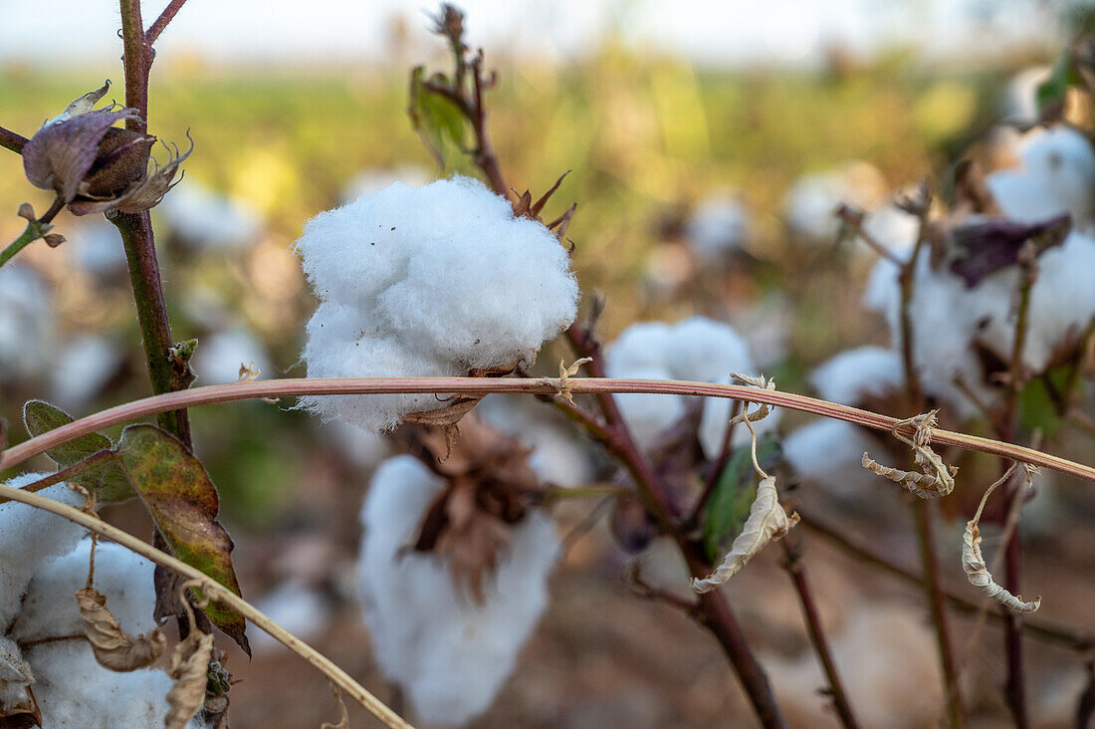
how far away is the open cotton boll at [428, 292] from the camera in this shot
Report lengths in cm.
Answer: 35.1 centimeters
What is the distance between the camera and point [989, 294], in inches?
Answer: 20.5 inches
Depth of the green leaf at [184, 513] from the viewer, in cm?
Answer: 34.8 centimeters
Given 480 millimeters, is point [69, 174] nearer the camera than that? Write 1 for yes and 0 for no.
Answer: 1
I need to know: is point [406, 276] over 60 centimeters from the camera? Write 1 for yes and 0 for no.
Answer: 0
